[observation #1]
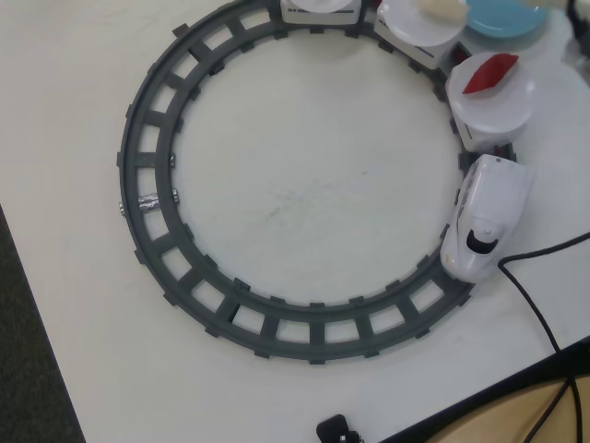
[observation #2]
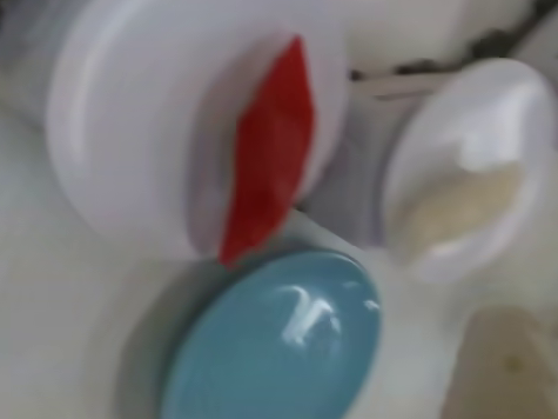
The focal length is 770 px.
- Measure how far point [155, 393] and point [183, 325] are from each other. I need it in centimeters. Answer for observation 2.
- Around 3.3 cm, point to point.
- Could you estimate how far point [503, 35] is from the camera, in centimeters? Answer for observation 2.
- Around 36.5 cm.
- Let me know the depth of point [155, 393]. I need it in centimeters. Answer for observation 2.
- The camera is 33.2 cm from point [155, 393].
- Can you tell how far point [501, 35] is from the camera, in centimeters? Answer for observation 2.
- Roughly 36.4 cm.
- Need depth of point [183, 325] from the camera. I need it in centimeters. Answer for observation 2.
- About 32.7 cm.
